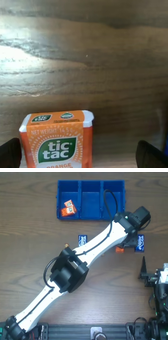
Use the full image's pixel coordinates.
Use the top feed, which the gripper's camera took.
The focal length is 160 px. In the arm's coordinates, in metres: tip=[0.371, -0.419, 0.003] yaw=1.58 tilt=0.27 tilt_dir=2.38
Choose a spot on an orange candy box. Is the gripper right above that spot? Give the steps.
Orange candy box: at (56, 145)
Going straight down, the gripper lands at: (75, 149)
Error right in the picture ≈ -0.011 m
Error up in the picture ≈ 0.010 m
Picture right, in the arm's axes = (cos(yaw), sin(yaw)) = (cos(1.58), sin(1.58)) = (-0.009, 1.000)
Picture up, in the arm's axes = (-sin(yaw), cos(yaw)) = (-1.000, -0.009)
Move = error right × picture right + error up × picture up = -0.011 × (-0.009, 1.000) + 0.010 × (-1.000, -0.009) = (-0.010, -0.011) m
New position = tip + move = (0.371, -0.419) + (-0.010, -0.011) = (0.361, -0.430) m
Length of the move = √((-0.010)² + (-0.011)²) = 0.015 m
Lined up (within 0.02 m)? 0.015 < 0.02, so yes
